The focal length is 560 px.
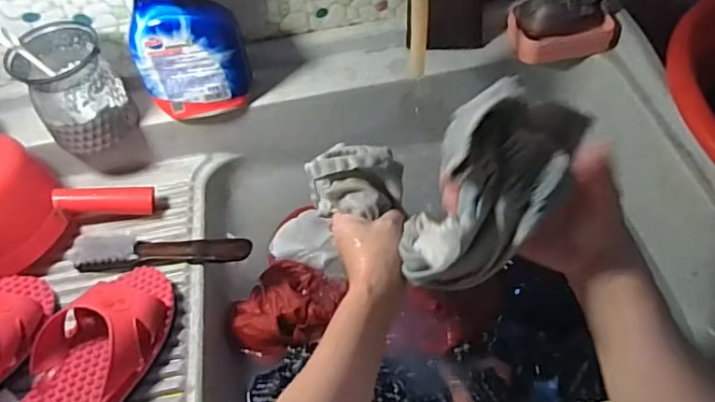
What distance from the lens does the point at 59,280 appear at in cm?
65.7

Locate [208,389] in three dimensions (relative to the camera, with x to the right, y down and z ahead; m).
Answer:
(-0.150, 0.189, 0.565)

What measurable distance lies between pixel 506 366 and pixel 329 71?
0.442 metres

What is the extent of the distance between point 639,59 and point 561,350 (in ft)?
1.235

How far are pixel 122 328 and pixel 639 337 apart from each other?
0.449m

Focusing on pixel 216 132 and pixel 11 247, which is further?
pixel 216 132

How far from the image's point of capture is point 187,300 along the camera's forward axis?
62.3 cm

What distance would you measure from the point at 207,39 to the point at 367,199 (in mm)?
277

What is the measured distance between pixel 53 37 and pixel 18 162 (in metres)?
0.153

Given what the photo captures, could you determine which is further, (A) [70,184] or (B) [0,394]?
(A) [70,184]

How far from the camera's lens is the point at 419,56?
0.668m

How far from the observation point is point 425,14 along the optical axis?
64.4cm

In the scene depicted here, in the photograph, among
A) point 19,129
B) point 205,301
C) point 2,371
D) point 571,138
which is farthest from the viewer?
point 19,129

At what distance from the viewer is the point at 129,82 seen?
0.734 m

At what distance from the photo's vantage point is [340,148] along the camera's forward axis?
60.5 cm

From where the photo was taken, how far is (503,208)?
43.0 centimetres

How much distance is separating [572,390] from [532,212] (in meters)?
0.295

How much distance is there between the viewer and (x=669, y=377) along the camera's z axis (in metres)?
0.400

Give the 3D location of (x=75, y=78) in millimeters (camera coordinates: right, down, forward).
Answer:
(-322, -140, 641)

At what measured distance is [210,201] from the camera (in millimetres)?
749

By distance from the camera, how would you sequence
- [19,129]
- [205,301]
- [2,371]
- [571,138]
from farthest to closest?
1. [19,129]
2. [205,301]
3. [2,371]
4. [571,138]

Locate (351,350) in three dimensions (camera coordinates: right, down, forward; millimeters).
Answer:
(-5, 119, 449)

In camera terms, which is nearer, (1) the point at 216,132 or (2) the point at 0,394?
(2) the point at 0,394
